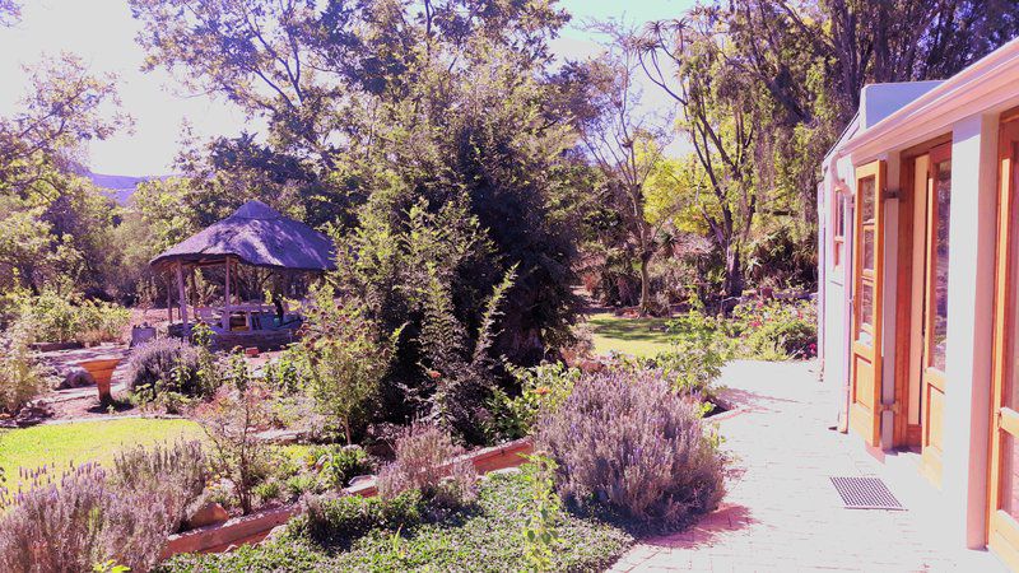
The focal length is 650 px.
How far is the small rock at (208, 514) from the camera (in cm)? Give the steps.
Opposite edges: (186, 525), (229, 515)
True span ≈ 29.9 cm
Apparent span = √((229 − 186)² + (525 − 515)²) = 44 px
Distance from the camera = focal length × true span / apparent span = 650 × 29.9 / 44 = 441.7 cm
